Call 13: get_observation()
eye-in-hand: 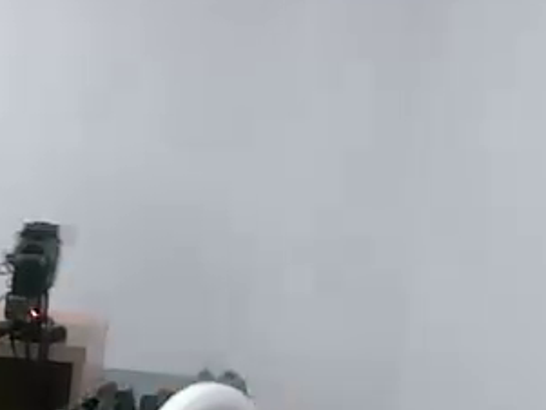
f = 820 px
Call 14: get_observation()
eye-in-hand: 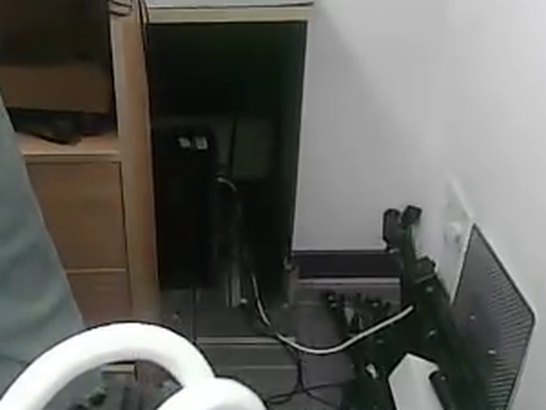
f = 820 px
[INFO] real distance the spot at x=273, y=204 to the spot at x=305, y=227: 0.4 feet
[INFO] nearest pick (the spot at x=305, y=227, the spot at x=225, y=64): the spot at x=225, y=64
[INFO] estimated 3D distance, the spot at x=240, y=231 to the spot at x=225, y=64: 1.1 feet
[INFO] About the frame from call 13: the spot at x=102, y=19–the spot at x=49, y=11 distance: 0.4 feet
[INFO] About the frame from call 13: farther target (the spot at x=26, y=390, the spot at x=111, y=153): the spot at x=111, y=153
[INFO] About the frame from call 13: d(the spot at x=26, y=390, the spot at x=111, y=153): 2.6 feet
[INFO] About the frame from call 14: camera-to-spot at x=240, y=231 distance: 5.2 feet
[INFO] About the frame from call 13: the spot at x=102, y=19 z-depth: 5.9 feet
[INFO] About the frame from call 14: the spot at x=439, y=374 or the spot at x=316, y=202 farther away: the spot at x=316, y=202
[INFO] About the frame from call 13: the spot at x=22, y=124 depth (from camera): 5.7 feet
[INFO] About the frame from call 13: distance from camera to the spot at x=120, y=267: 5.8 feet
